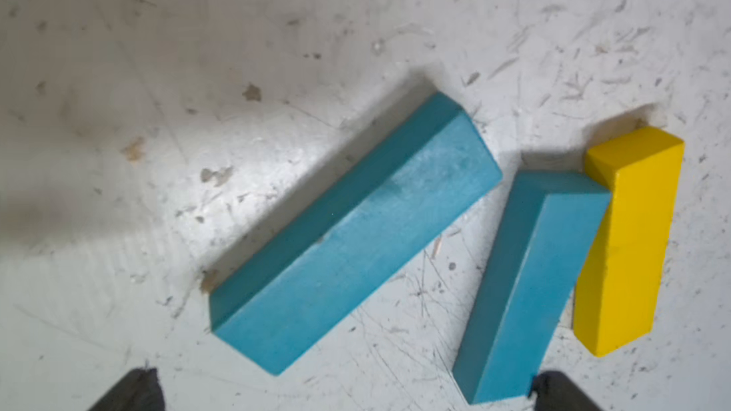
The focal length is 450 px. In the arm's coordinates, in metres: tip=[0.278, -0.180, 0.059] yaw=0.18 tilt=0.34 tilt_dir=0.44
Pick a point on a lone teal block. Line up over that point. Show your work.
Lone teal block: at (353, 233)
Where the gripper would land: (305, 280)
Error right in the picture ≈ 0.014 m
Error up in the picture ≈ 0.012 m
Picture right, in the arm's axes = (cos(yaw), sin(yaw)) = (cos(0.18), sin(0.18)) = (0.984, 0.179)
Picture up, in the arm's axes = (-sin(yaw), cos(yaw)) = (-0.179, 0.984)
Move = error right × picture right + error up × picture up = 0.014 × (0.984, 0.179) + 0.012 × (-0.179, 0.984) = (0.012, 0.014) m
New position = tip + move = (0.278, -0.180) + (0.012, 0.014) = (0.290, -0.166) m
Length of the move = √(0.012² + 0.014²) = 0.018 m
Lined up before moving (within 0.02 m)? 0.018 < 0.02, so yes
